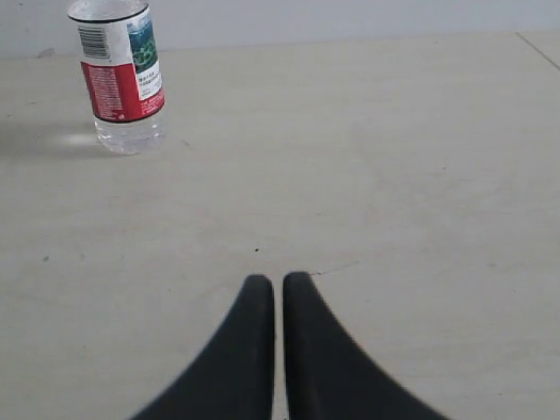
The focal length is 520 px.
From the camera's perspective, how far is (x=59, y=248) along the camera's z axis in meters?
0.377

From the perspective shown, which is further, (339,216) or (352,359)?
(339,216)

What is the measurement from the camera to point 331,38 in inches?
25.29

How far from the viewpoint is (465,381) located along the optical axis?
292mm

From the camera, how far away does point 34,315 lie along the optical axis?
33.4 centimetres

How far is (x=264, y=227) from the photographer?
0.388 metres

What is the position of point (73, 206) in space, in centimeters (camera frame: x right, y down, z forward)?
(-16.1, -0.3, 41.3)

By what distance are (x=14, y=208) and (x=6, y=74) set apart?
0.264 metres

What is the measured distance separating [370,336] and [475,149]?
0.740ft

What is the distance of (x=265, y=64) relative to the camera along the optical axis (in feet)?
1.979

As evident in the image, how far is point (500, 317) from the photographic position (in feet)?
1.063

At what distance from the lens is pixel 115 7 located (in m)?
0.386

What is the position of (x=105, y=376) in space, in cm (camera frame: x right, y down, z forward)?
(-9.6, 9.1, 30.0)

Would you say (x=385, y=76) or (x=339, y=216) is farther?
(x=385, y=76)

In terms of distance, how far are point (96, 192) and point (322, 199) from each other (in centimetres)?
18.2

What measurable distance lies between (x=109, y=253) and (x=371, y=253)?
183 millimetres

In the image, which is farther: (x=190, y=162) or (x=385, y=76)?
(x=385, y=76)

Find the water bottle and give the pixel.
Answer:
[117,64]
